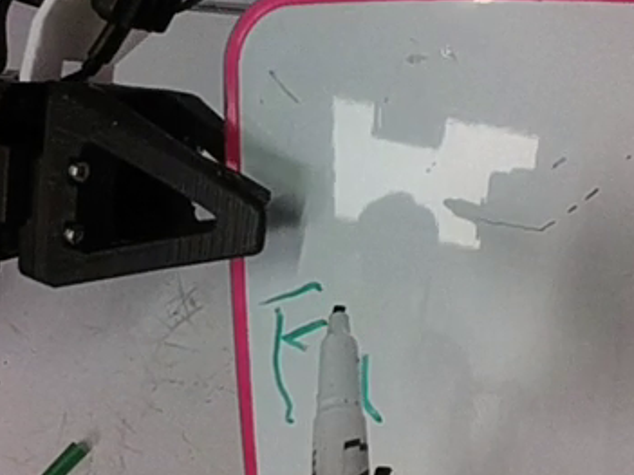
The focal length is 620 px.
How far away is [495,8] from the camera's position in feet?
0.554

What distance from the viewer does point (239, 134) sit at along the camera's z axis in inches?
8.22

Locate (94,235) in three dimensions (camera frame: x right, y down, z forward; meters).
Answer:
(-0.076, 0.000, 0.204)

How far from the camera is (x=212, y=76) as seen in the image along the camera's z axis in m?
0.662

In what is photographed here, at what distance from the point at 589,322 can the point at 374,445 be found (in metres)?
0.089

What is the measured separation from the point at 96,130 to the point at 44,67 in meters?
0.049

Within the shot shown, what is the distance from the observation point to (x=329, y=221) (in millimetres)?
204

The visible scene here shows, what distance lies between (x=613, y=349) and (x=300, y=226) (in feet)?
0.361

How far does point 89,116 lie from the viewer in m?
0.185

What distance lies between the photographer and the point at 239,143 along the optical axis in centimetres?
20.9

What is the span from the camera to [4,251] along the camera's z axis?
0.200 metres

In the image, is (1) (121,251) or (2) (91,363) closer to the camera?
(1) (121,251)

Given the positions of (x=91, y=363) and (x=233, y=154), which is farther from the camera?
(x=91, y=363)

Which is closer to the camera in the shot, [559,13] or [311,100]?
[559,13]

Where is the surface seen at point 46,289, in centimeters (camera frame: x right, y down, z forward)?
(-23.9, 4.8, 51.5)

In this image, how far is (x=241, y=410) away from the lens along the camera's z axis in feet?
0.772

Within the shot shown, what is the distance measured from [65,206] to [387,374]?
0.399 feet

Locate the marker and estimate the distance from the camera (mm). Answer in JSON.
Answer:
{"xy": [335, 416], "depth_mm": 109}
